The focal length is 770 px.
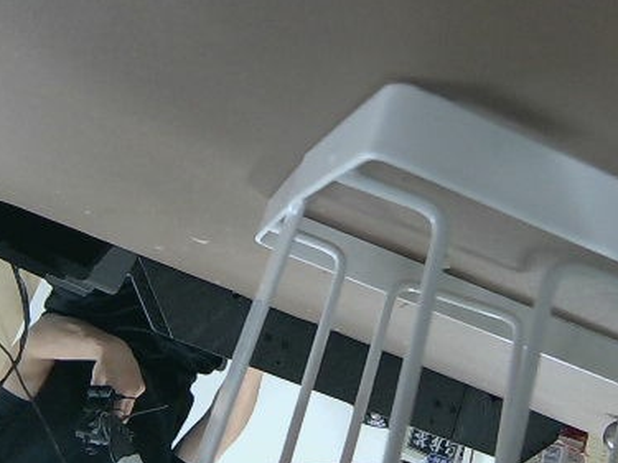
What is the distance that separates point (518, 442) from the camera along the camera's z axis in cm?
15.2

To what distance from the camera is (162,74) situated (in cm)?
17.1

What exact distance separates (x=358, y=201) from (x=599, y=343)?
0.372 feet

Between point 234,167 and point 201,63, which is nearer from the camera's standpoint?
point 201,63

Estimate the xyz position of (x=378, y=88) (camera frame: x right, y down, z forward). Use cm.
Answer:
(1.2, -2.6, 13.6)

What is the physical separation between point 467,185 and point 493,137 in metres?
0.010

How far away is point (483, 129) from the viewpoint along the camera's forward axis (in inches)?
5.09

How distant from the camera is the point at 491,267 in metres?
0.236

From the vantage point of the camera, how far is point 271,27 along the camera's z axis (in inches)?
5.02

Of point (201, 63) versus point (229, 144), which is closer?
point (201, 63)

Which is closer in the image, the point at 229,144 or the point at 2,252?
the point at 229,144

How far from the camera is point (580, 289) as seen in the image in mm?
222

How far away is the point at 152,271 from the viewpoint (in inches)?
22.31

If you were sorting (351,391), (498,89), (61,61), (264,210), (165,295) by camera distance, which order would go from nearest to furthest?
(498,89), (61,61), (264,210), (165,295), (351,391)

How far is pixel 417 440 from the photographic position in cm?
72.6

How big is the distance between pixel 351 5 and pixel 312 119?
0.053m

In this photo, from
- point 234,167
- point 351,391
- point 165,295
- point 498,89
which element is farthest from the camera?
point 351,391

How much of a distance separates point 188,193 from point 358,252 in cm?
7.1

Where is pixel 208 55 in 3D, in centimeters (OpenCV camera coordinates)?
(-2.0, -3.5, 15.0)

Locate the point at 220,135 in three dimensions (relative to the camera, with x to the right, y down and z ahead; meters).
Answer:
(-0.023, -0.025, 0.201)

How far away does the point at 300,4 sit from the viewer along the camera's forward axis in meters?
0.116

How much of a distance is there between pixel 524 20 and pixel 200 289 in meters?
0.493

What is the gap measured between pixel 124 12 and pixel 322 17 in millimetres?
45
